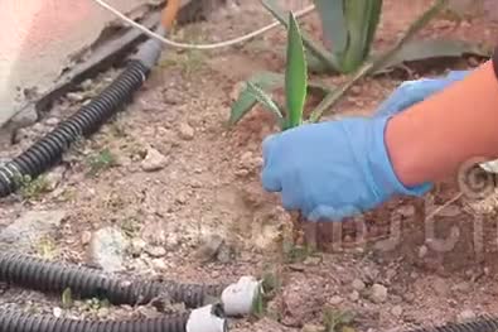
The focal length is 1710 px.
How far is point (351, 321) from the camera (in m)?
1.66
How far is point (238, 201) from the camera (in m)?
1.82
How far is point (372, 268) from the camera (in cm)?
172.8
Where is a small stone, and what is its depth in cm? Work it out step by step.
Pixel: (107, 249)
Opposite edges: (106, 227), (110, 272)
Size in pixels = sqrt((110 - 106)^2 + (272 - 227)^2) = 45 px
Real size: about 4.5 cm
Distance = focal length * real size / size in pixels = 1710 * 4.5 / 45 = 171.0 cm
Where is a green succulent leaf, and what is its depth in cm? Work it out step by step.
Pixel: (295, 75)
Opposite edges: (291, 13), (295, 125)
Size in pixels = sqrt((295 - 291)^2 + (125 - 13)^2) = 112 px
Real size: about 11.6 cm
Distance = focal length * real size / size in pixels = 1710 * 11.6 / 112 = 177.1 cm
